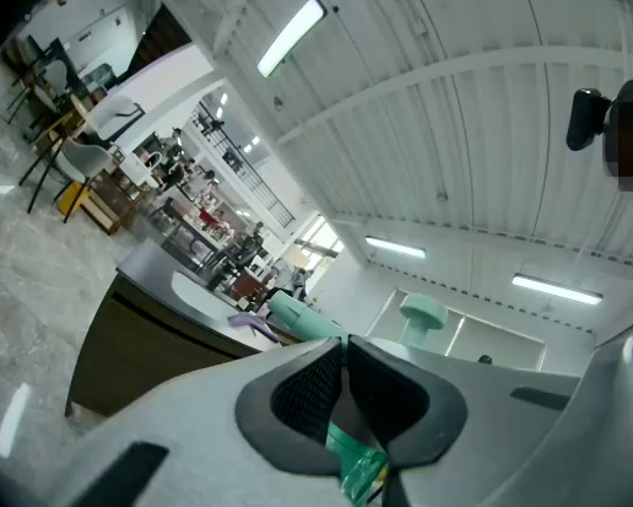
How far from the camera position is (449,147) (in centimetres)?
137.9

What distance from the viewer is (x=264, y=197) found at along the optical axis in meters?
6.610

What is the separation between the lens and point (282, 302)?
0.120 m

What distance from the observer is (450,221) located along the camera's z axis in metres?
2.098

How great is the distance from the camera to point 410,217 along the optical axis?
263.8 cm

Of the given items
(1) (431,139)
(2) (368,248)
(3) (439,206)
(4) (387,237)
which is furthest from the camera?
(2) (368,248)

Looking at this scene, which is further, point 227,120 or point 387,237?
point 227,120

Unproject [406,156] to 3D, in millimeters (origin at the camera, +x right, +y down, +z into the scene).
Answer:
(1026, -1127, 1830)

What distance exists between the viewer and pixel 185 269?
0.893 m

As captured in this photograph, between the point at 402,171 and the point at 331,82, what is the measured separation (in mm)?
1357

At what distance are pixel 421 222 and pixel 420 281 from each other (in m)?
2.108

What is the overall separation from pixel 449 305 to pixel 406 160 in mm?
3258

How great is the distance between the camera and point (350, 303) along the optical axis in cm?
498.8

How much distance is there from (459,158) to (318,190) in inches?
108.77

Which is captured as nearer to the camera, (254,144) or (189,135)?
(189,135)

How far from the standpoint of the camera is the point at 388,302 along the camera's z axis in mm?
4448

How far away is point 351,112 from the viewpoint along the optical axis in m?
1.817

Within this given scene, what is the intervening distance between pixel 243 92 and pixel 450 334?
603.0cm

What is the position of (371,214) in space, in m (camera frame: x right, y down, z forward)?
(1.010, -0.733, 3.295)

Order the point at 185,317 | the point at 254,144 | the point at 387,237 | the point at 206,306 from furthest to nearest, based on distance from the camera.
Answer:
the point at 254,144 > the point at 387,237 > the point at 206,306 > the point at 185,317

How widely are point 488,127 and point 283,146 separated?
307.4 centimetres

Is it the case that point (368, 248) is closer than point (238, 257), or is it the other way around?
point (238, 257)

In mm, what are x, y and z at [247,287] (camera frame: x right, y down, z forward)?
(-1270, 630, 3314)
